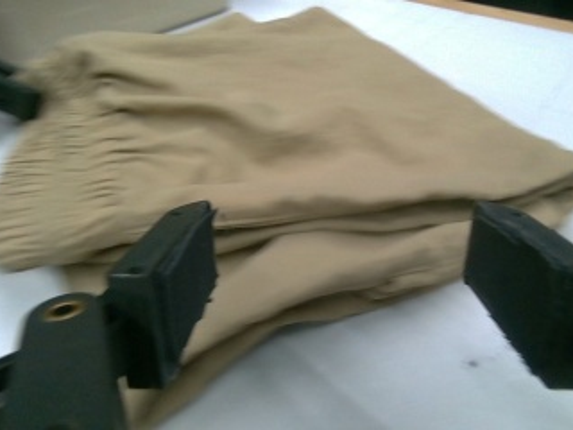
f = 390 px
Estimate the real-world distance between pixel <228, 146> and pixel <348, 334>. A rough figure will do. 12 centimetres
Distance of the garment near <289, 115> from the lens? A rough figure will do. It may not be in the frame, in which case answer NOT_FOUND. 23 centimetres
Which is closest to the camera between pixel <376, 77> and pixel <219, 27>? pixel <376, 77>
